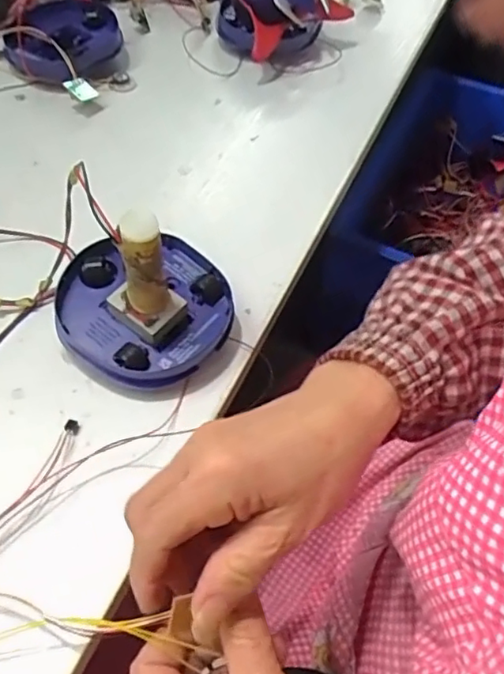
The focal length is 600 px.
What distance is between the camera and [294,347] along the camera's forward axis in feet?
2.221

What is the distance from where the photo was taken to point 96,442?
34.8 cm

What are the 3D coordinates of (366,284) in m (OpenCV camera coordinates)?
(0.132, -0.060, 0.695)

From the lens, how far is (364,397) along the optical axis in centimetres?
27.5

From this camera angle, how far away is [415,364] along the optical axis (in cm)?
28.5

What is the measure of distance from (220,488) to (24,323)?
0.219m

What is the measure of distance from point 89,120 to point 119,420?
0.306m

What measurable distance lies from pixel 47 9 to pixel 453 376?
0.524 m

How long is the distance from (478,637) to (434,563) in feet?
0.102

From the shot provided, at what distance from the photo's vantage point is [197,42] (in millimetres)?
619

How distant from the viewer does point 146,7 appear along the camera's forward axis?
2.060 ft

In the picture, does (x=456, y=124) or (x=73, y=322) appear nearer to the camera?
(x=73, y=322)

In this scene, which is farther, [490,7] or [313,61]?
[490,7]

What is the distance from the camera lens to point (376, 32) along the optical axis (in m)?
0.679

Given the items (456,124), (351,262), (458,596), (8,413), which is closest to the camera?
(458,596)

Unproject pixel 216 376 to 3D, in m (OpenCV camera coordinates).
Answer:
(-0.023, 0.025, 0.379)

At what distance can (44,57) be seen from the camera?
21.41 inches

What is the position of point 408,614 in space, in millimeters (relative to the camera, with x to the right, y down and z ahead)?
(89, 158, 337)

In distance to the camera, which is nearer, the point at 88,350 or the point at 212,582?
the point at 212,582

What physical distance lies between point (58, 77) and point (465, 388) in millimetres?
454

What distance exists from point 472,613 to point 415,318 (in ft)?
0.453

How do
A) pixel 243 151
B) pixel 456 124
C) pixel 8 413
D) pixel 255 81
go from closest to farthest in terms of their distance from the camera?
pixel 8 413 → pixel 243 151 → pixel 255 81 → pixel 456 124

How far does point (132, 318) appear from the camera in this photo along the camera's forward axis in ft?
1.207
